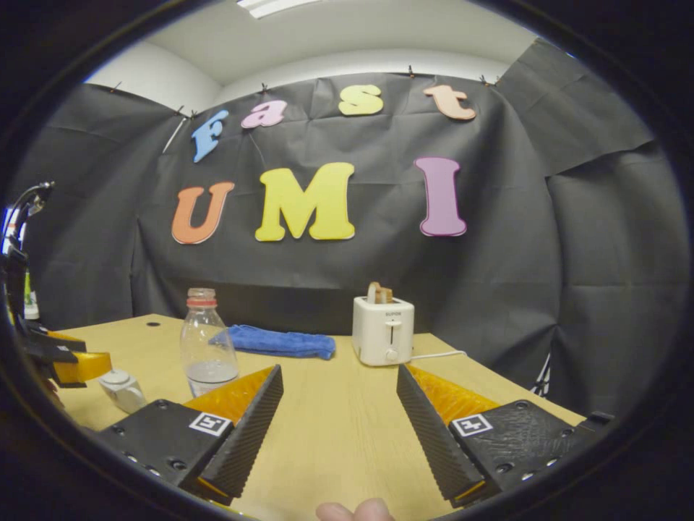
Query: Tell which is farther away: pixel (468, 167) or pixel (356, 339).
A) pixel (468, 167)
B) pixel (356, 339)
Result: A
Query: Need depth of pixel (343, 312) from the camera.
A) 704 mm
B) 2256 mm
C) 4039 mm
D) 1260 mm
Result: A
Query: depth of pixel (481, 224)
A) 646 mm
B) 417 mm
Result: A
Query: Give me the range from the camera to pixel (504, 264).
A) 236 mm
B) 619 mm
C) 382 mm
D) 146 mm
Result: B
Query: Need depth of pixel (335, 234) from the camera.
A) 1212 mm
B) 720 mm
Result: B
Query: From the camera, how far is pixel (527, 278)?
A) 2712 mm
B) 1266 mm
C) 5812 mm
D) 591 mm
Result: D
